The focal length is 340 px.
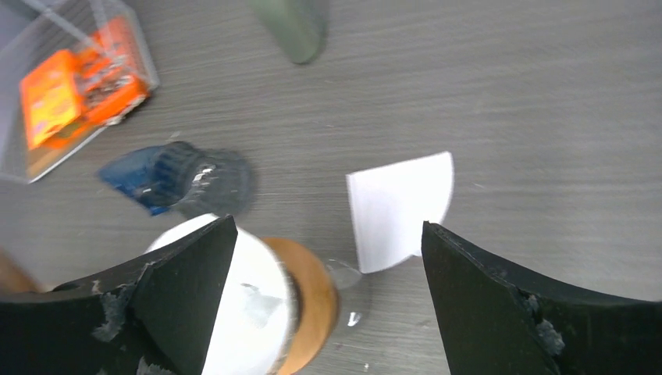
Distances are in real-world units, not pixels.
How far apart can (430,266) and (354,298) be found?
25.4cm

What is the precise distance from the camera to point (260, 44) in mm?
505

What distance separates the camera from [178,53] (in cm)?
55.9

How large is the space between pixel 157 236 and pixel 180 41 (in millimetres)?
328

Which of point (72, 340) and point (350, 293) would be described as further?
point (350, 293)

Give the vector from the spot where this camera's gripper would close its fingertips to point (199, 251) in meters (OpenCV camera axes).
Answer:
(-0.041, 0.004, -0.037)

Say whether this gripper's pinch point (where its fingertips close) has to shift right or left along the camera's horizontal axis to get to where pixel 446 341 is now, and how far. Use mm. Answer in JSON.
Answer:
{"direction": "right", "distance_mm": 43}

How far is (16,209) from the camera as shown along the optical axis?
0.603 metres

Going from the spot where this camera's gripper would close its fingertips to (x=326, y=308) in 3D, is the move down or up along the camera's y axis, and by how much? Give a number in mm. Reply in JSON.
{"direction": "down", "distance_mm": 67}

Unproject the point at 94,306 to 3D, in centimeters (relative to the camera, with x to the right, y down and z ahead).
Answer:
(-4.5, 2.2, 6.3)

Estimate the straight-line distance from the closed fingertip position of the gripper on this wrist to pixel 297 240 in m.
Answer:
0.269

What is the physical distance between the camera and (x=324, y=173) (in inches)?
16.56

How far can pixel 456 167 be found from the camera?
370 millimetres

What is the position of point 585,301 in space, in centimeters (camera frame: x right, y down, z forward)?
(4.6, 2.1, 6.1)

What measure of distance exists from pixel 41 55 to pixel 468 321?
928 mm

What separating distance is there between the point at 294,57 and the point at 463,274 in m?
0.418

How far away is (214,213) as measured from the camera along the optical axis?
0.408 metres

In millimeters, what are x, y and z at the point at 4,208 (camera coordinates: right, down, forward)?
(-603, 37, 615)

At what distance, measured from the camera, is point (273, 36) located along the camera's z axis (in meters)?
0.419

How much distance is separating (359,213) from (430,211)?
0.080m

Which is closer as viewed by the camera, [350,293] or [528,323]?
[528,323]

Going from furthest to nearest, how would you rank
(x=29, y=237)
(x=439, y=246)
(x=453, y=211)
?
(x=29, y=237) → (x=453, y=211) → (x=439, y=246)

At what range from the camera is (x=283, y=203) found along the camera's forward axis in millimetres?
429

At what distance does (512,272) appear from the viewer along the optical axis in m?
0.088

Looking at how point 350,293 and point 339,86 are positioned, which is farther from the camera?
point 339,86

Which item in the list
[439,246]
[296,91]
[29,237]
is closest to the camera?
[439,246]

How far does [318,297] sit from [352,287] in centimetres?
14.7
